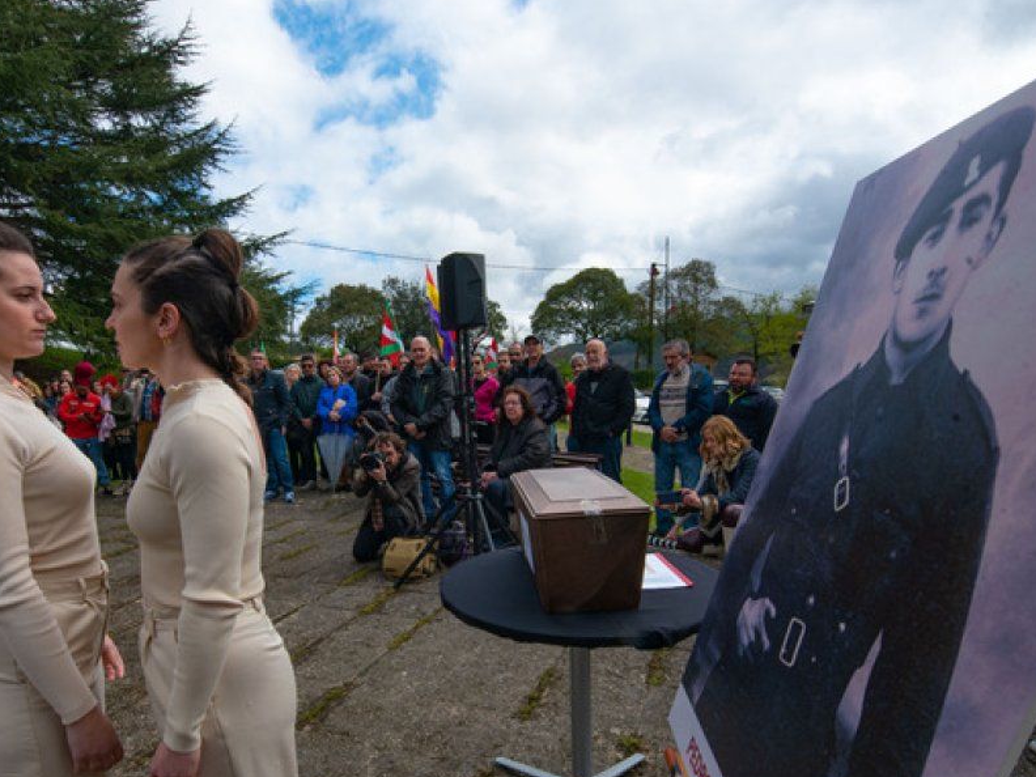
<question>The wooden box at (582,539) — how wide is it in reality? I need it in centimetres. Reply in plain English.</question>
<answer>The wooden box at (582,539) has a width of 29.4 centimetres.</answer>
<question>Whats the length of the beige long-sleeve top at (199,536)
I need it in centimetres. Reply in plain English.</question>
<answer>Based on the photo, the length of the beige long-sleeve top at (199,536) is estimated at 57.5 centimetres.</answer>
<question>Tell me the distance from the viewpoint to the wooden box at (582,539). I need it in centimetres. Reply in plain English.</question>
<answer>The wooden box at (582,539) lies at roughly 176.8 centimetres from the camera.</answer>
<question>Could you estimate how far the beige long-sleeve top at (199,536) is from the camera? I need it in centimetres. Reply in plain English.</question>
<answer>The beige long-sleeve top at (199,536) lies at roughly 124.9 centimetres from the camera.</answer>
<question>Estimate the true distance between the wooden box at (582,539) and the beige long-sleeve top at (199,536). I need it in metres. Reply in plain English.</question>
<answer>A straight line from the wooden box at (582,539) to the beige long-sleeve top at (199,536) would be 0.877 metres long.</answer>
